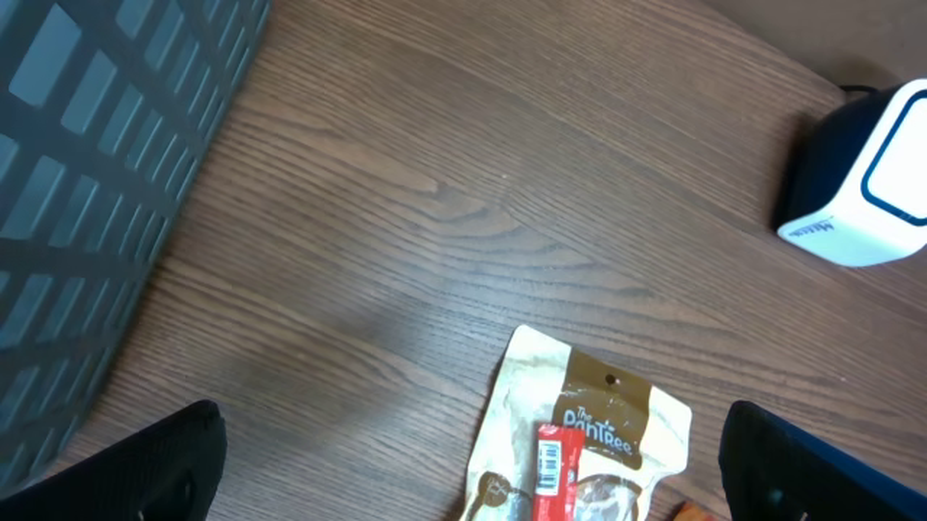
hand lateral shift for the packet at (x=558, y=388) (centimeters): 6.4 right
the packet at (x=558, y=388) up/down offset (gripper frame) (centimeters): 14.9 down
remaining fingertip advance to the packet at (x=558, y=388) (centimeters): 18.2
